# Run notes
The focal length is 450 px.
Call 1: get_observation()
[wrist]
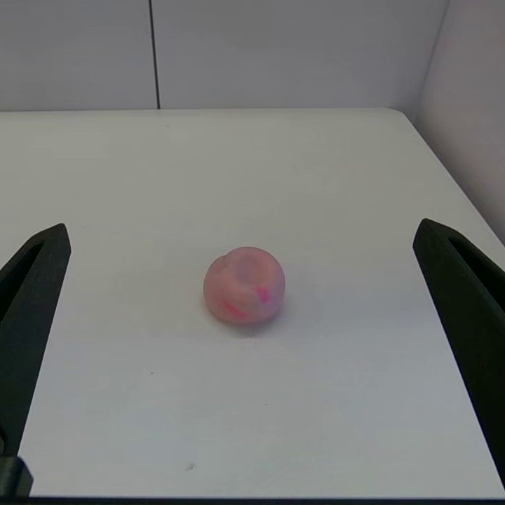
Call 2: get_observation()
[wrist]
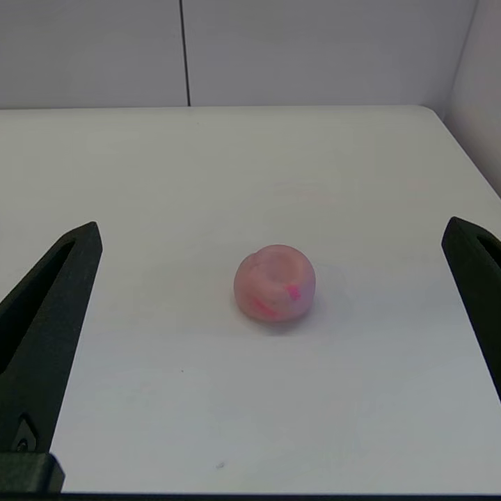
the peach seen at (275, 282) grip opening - 6.4 cm
